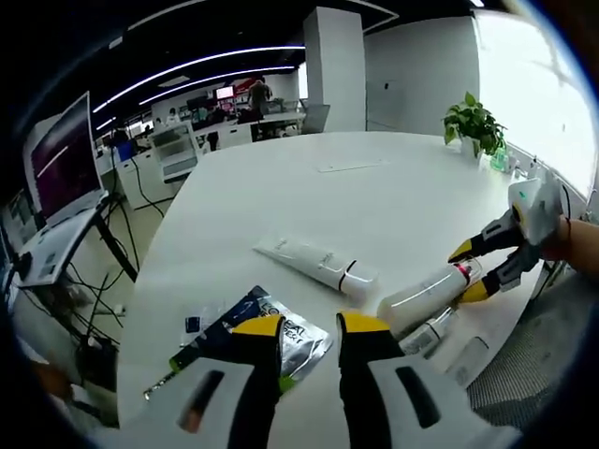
Prompt: How much is the width of the white tube near column 338, row 271? Round it. Say it as you would aloud.
Response: four centimetres

